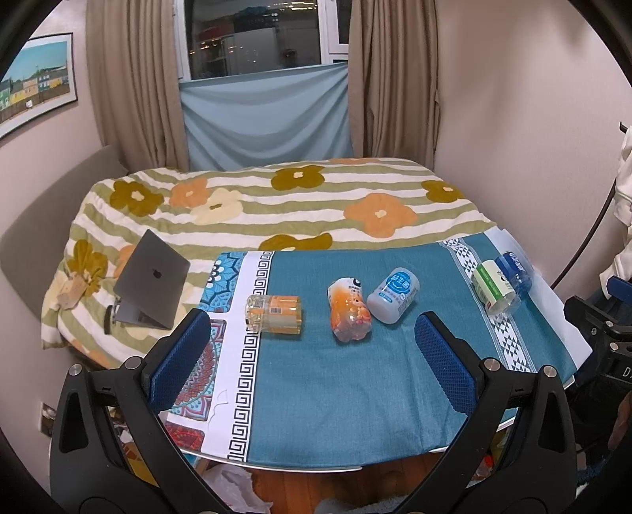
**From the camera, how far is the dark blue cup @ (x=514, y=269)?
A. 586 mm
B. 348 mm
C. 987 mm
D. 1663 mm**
B

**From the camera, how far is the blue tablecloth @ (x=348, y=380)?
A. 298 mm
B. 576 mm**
A

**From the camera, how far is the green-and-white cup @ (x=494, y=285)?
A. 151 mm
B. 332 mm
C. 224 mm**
B

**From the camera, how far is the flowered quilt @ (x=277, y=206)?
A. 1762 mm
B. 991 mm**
B

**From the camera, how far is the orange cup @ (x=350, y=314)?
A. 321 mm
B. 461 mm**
A

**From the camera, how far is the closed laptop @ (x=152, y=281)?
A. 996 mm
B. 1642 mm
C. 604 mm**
C

